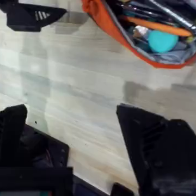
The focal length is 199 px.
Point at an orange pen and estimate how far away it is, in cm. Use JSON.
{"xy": [154, 25], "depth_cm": 30.4}
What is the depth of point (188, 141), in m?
0.121
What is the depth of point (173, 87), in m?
0.343
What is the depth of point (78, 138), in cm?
48.0
